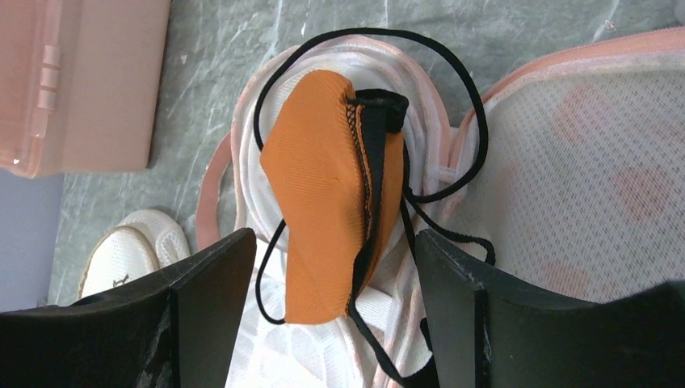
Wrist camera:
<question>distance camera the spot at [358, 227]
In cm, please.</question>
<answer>About 15.5 cm from the camera.</answer>
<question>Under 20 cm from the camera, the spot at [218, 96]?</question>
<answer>Nope.</answer>
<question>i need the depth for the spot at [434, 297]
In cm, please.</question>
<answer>Roughly 11.7 cm.</answer>
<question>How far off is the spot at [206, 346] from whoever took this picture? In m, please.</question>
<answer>0.097 m, roughly.</answer>
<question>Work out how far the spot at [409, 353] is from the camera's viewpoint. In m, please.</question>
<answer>It's about 0.209 m away.</answer>
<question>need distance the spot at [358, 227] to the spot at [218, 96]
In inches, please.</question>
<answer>approx 10.3 in</answer>
